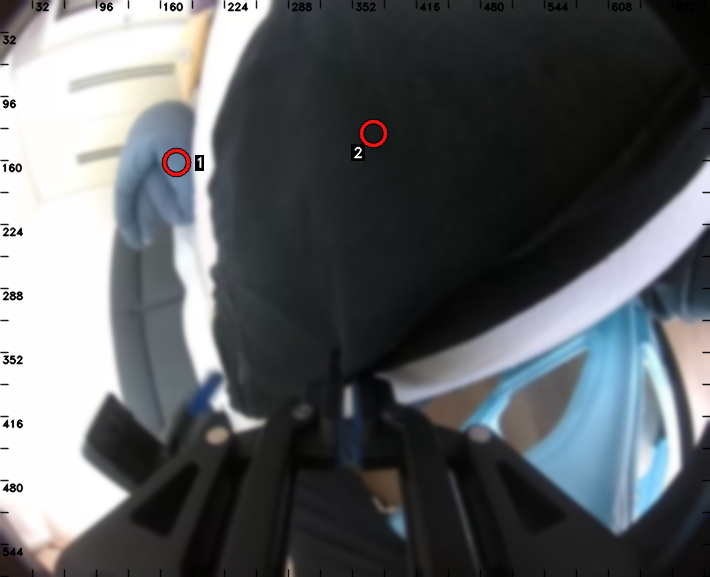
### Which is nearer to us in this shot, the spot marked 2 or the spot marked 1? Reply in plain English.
It's the spot marked 2.

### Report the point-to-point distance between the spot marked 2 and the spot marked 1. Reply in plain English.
Just about 1.066 metres.

